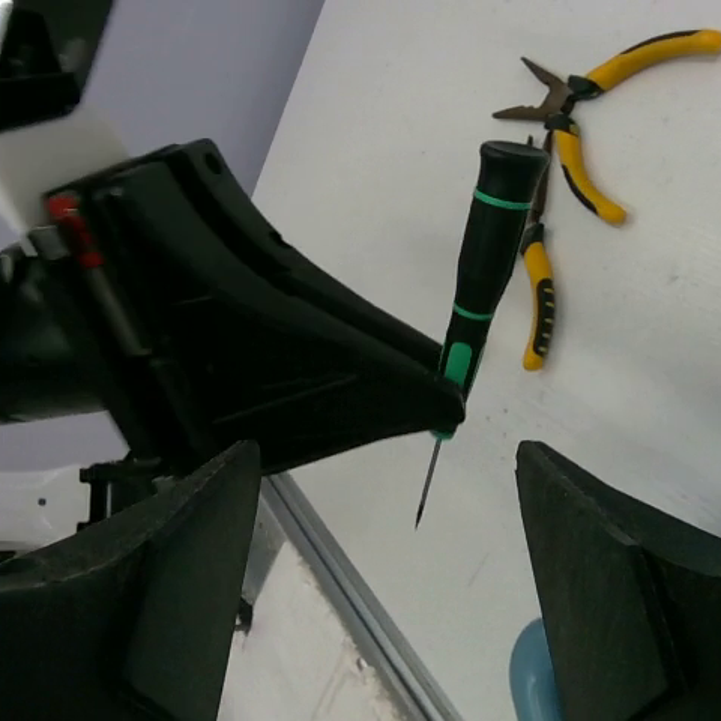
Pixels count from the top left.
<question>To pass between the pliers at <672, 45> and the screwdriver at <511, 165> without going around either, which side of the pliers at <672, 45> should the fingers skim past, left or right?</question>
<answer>left</answer>
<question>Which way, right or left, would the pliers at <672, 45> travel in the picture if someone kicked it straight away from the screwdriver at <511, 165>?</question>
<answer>right</answer>
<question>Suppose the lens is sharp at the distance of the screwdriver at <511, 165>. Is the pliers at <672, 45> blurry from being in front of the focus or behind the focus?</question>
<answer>behind the focus</answer>
